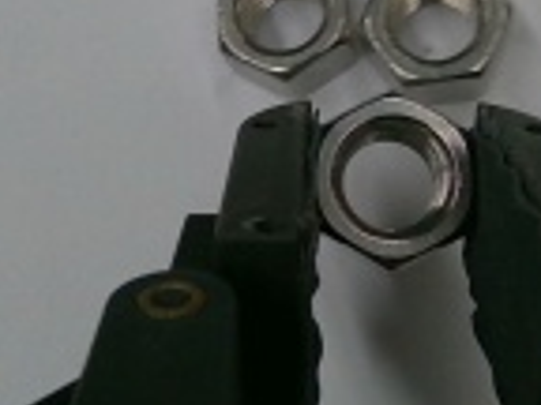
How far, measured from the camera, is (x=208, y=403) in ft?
0.195

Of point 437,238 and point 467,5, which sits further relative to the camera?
point 467,5

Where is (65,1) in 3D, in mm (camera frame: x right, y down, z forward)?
(-36, -36, 144)

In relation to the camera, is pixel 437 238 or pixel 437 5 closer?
pixel 437 238

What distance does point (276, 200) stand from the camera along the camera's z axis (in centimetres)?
8.1

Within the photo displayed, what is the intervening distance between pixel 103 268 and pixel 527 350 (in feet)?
0.250

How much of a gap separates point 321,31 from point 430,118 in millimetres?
31

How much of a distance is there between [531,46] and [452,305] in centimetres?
4.3

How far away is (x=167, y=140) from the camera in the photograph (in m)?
0.136

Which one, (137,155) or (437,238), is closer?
(437,238)

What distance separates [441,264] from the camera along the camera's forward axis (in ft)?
0.409

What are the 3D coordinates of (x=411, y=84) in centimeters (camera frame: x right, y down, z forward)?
(2.0, -1.7, 11.5)

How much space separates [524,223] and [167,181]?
7.0 cm

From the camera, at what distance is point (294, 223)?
78 mm

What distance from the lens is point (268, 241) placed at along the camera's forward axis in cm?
7.5

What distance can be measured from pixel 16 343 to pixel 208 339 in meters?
0.079

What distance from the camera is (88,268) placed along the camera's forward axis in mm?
136

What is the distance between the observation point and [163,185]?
135 mm

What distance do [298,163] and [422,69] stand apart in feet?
0.102

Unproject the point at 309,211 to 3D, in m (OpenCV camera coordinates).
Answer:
(0.004, 0.001, 0.083)

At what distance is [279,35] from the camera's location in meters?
0.135
